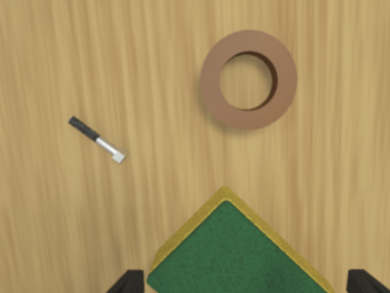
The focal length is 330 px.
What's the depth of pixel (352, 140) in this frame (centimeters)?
20.3 centimeters

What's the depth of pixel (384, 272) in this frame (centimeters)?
21.6 centimeters

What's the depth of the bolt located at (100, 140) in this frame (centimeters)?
20.5 centimeters

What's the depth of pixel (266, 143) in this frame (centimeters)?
20.7 centimeters

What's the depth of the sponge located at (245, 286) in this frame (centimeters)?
18.4 centimeters

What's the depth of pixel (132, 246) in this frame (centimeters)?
22.3 centimeters

